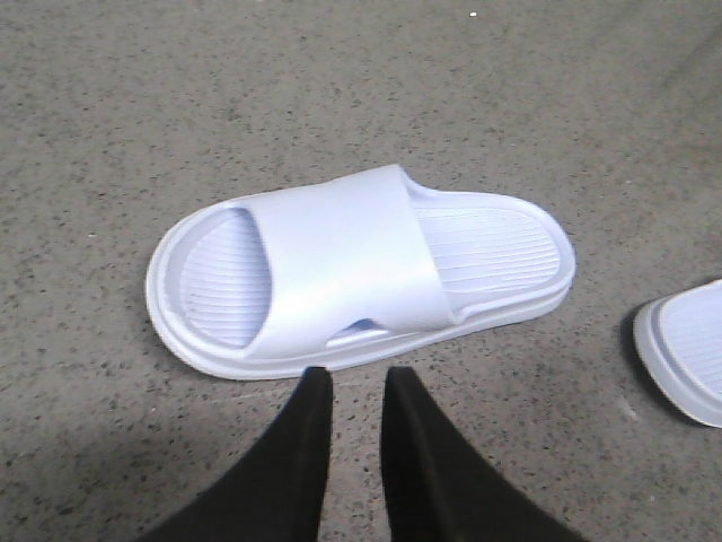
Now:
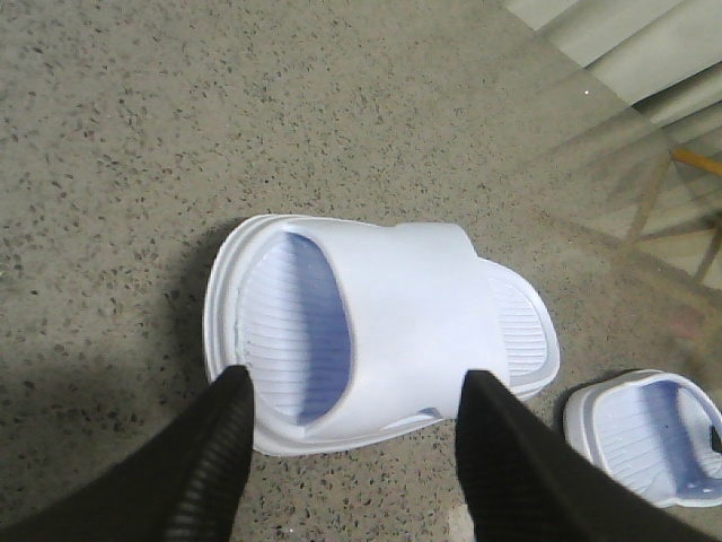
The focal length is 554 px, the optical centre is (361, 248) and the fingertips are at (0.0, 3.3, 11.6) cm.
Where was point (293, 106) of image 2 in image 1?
[261, 116]
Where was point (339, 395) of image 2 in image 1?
[265, 320]
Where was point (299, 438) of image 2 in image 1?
[240, 359]
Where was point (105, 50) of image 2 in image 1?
[91, 120]
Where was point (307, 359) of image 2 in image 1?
[261, 301]
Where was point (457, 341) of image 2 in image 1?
[378, 264]
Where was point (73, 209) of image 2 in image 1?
[70, 231]
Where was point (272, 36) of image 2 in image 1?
[238, 68]
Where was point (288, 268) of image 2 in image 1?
[238, 237]
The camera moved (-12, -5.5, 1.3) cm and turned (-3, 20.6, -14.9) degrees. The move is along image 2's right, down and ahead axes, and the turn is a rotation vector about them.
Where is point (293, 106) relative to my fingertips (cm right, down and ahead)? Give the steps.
Same point in image 1: (261, 116)
Lens distortion: small
Without the rotation = (261, 116) rotated by (3, -20.6, 14.9) degrees = (80, 12)
Parallax in x = 80 - 293 = -213 px
Pixels from centre = 80 - 361 = -281 px
Depth = (focal length · move right - pixels from centre · move ahead) / parallax = (554 · (-12) - (-281) · 1.3) / (-213) = (-6648 - (-365.3)) / (-213) = -6282.7 / (-213) = 29.5 cm
Right of the camera = (x - centre x) · depth / focal length = (293 - 361) · 29.5 / 554 = -3.6 cm
Down from the camera = (y - centre y) · depth / focal length = (106 - 248) · 29.5 / 554 = -7.6 cm
From the fingertips = (right, down, depth) - fingertips = (-3.6, -7.6, 29.5) - (0.0, 3.3, 11.6) = (-3.6, -10.9, 17.9) cm
Between the fingers? no
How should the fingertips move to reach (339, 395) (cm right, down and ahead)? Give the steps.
Same point in image 1: (265, 320)
Lens distortion: small
Without the rotation = (265, 320) rotated by (3, -20.6, 14.9) degrees = (24, 240)
Parallax in x = 24 - 339 = -315 px
Pixels from centre = 24 - 361 = -337 px
Depth = (focal length · move right - pixels from centre · move ahead) / parallax = (554 · (-12) - (-337) · 1.3) / (-315) = (-6648 - (-438.1)) / (-315) = -6209.9 / (-315) = 19.7 cm
Right of the camera = (x - centre x) · depth / focal length = (339 - 361) · 19.7 / 554 = -0.8 cm
Down from the camera = (y - centre y) · depth / focal length = (395 - 248) · 19.7 / 554 = 5.2 cm
From the fingertips = (right, down, depth) - fingertips = (-0.8, 5.2, 19.7) - (0.0, 3.3, 11.6) = (-0.8, 1.9, 8.1) cm
Between the fingers? no
